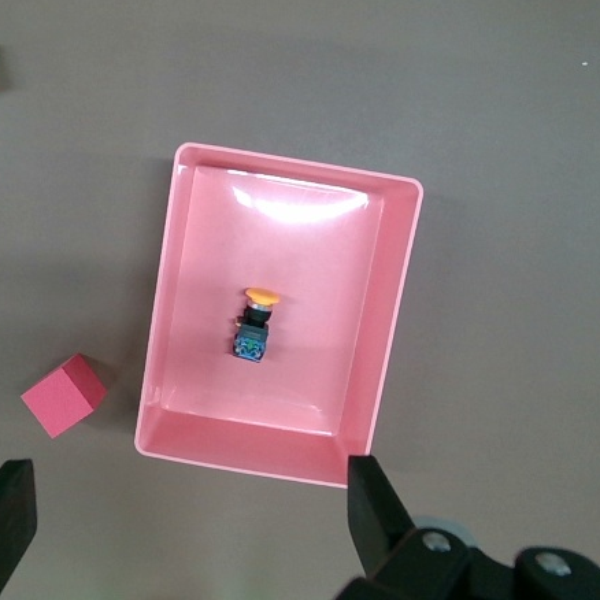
Q1. Where is the button seen at <255, 322> left-right relative to the gripper fingers, and how far (inches)? A rough figure will do. Reply in plain English.
A1. Should be 2 inches right.

Q2. To get my fingers lined up with the bin seen at <158, 341>, which way and how far do I move sideways (inches)? A rough figure will do. Reply in plain English.
A2. My estimate is 2 inches left.

Q3. Project the fingertip-to-button seen at <255, 322> vector onto the approach axis: how long is it (inches)? A rough figure will do. Reply in plain English.
A3. Looks like 17 inches.

